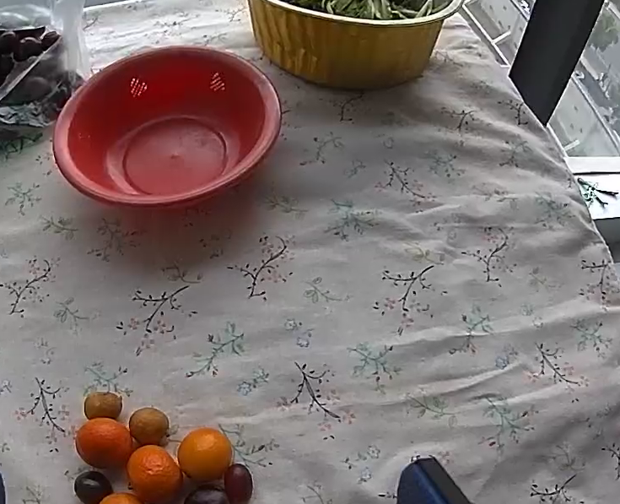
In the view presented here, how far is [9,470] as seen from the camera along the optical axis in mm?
307

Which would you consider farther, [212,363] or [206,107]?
[206,107]

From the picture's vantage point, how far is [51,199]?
44.0 cm

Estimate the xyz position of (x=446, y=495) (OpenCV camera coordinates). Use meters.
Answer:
(0.034, 0.054, 0.108)

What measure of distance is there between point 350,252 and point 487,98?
266mm

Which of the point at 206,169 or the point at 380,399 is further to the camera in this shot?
the point at 206,169

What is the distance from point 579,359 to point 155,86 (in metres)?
0.461

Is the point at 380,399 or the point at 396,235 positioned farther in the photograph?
the point at 396,235

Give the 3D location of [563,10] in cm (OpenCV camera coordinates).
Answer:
(44.8, -41.3, 73.9)

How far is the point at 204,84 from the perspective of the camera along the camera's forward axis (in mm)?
484

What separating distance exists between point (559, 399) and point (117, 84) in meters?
0.480

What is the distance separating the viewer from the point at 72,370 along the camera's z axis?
361 millimetres

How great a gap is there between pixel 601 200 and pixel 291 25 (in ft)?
3.679

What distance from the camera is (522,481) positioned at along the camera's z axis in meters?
0.344

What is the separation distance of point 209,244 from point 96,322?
113 mm

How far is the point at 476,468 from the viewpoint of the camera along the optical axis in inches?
13.45

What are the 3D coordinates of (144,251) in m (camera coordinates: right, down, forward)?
(-0.138, -0.002, 0.418)

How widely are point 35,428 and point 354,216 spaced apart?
312 millimetres

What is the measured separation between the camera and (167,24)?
58.2 cm

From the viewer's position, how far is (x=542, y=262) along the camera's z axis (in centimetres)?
43.8

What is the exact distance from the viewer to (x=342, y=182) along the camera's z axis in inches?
18.22

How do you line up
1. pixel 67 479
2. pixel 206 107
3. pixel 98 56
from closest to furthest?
pixel 67 479 → pixel 206 107 → pixel 98 56

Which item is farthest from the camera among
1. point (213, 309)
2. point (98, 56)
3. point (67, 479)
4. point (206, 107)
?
point (98, 56)
